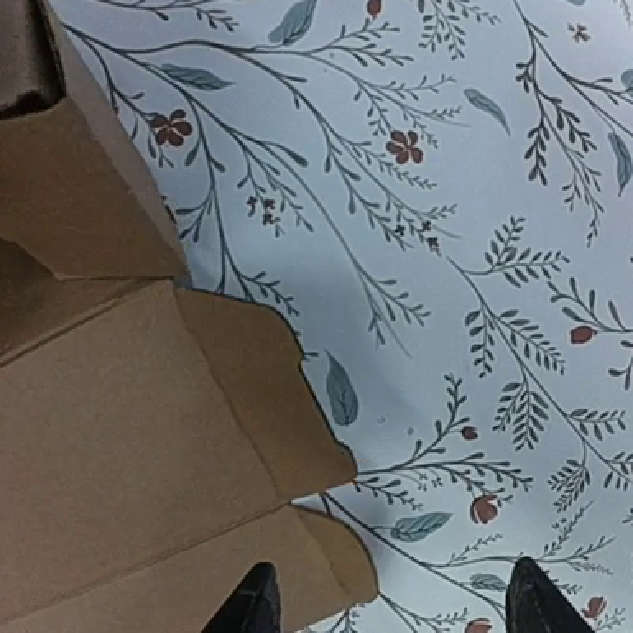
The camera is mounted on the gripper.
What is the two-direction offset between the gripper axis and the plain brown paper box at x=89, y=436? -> 10.8 centimetres left, 3.4 centimetres down
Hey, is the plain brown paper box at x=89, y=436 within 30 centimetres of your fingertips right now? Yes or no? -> yes
